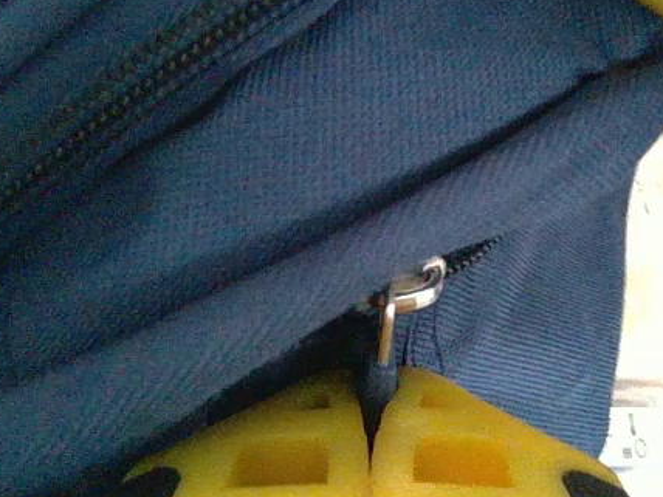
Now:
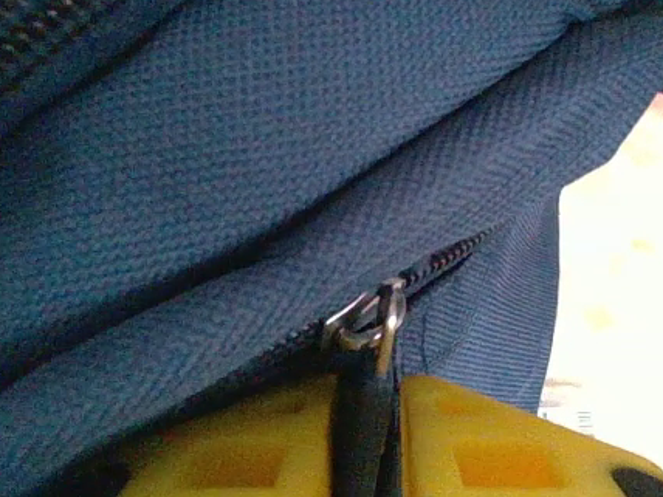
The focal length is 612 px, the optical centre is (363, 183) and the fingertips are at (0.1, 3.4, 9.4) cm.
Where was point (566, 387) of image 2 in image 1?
[654, 388]
